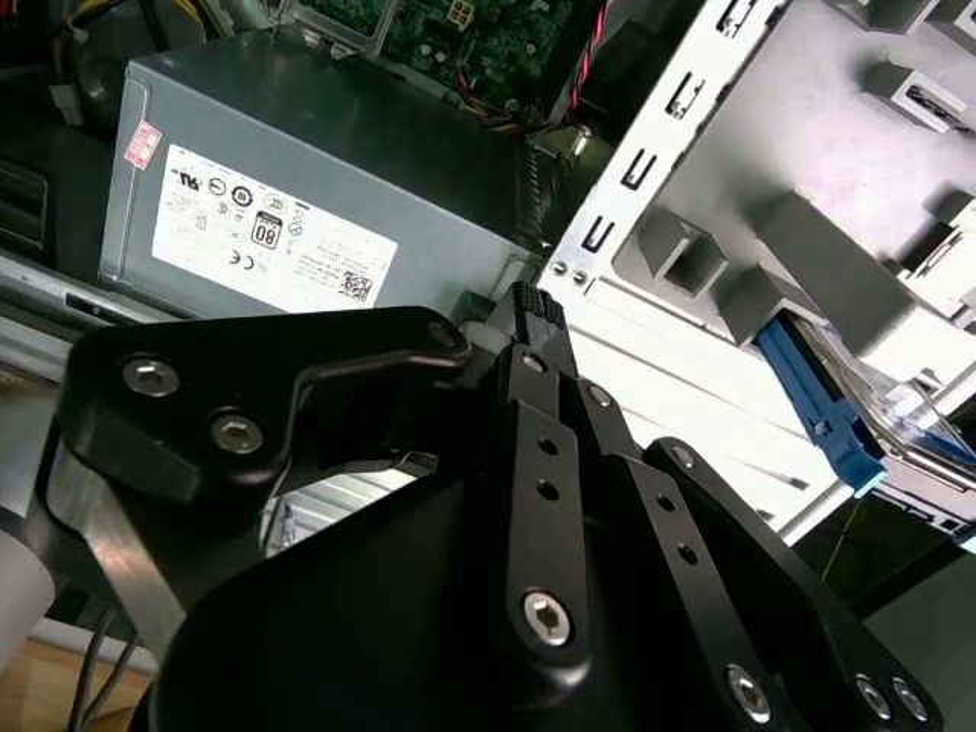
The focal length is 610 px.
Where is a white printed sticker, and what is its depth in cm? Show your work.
Position in the image: (229, 229)
Opposite edges: (161, 199), (378, 289)
Span in the image = √((378 − 161)² + (289 − 199)²) = 235 px
Actual span ≈ 7.7 cm
Depth = focal length × actual span / span in the image = 610 × 7.7 / 235 = 20.0 cm
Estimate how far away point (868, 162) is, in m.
0.327
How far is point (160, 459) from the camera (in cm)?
6.7
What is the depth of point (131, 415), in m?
0.068
